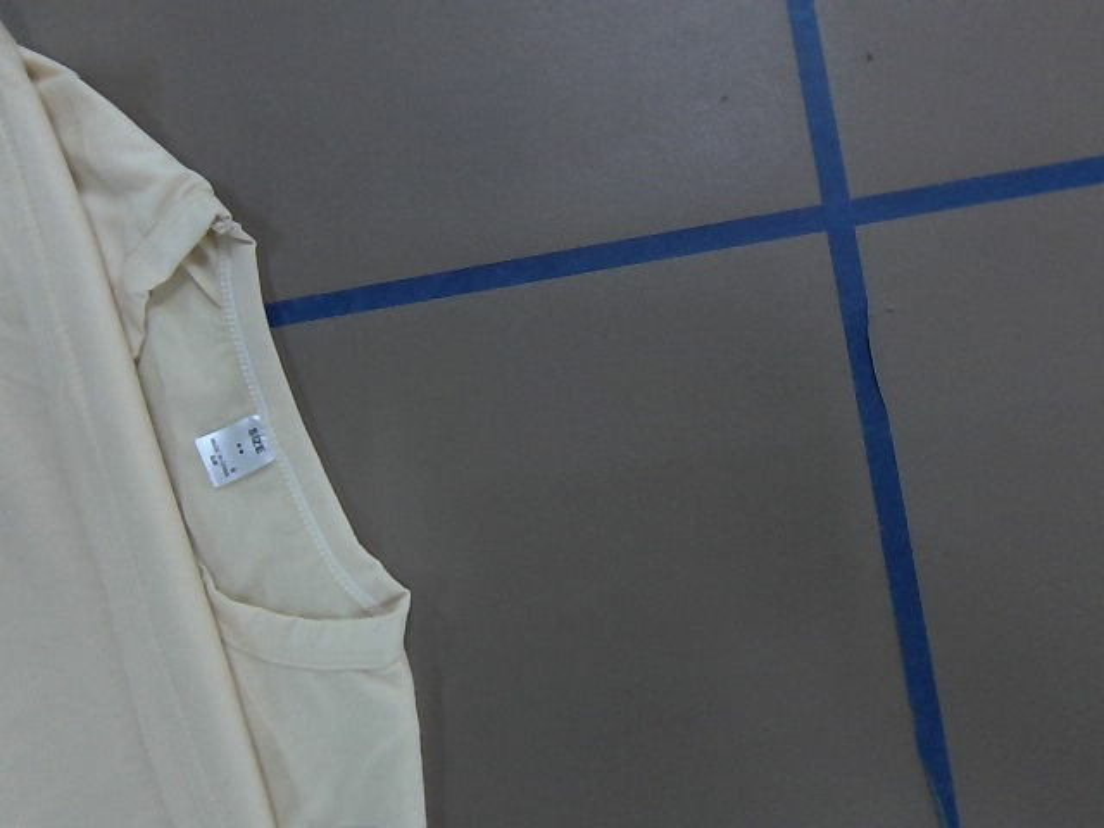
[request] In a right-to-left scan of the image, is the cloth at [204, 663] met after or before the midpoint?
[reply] after
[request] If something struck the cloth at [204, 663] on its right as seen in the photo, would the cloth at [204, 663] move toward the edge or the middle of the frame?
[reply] the edge
